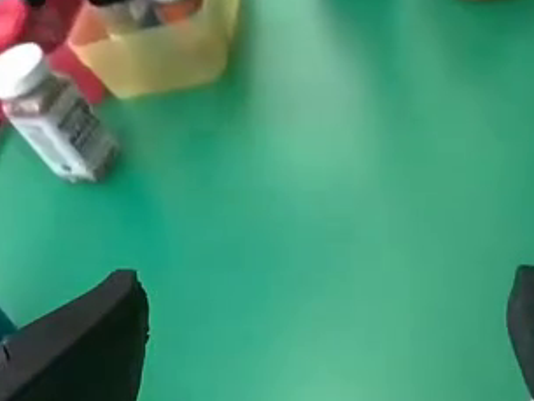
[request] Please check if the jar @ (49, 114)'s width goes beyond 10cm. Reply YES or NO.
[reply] NO.
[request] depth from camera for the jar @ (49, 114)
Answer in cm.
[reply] The range from the camera to the jar @ (49, 114) is 40.6cm.
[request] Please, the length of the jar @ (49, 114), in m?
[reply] The longest side of the jar @ (49, 114) is approximately 0.113m.
